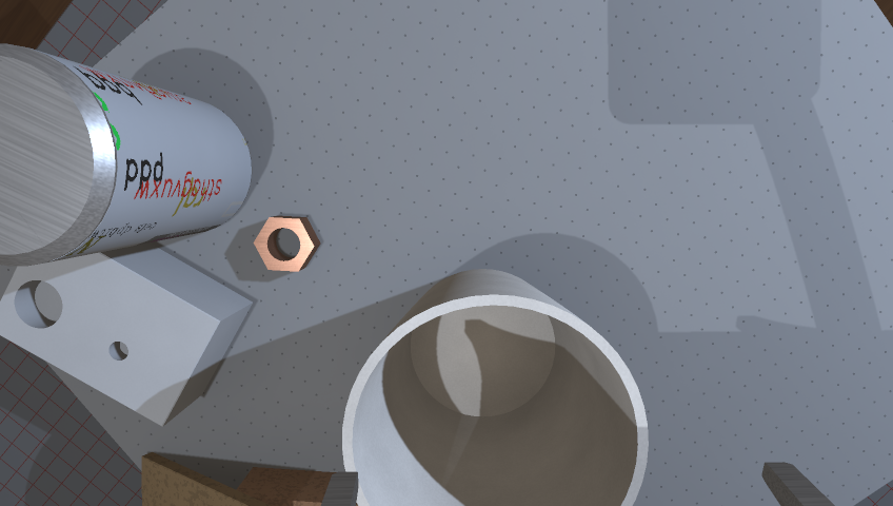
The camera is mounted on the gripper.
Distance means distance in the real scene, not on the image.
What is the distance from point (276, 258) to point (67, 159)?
12.0 cm
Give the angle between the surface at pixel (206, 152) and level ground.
90 deg
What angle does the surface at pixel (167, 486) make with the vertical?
61 deg
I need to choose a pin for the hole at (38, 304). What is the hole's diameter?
2.2 cm
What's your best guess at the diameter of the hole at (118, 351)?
0.9 cm
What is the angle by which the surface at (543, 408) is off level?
85 deg
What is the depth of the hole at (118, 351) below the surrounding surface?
0.8 cm
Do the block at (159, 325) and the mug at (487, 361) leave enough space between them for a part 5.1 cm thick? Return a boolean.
True
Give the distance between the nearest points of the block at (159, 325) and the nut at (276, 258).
2.3 cm
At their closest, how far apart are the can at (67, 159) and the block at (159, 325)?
1.1 cm
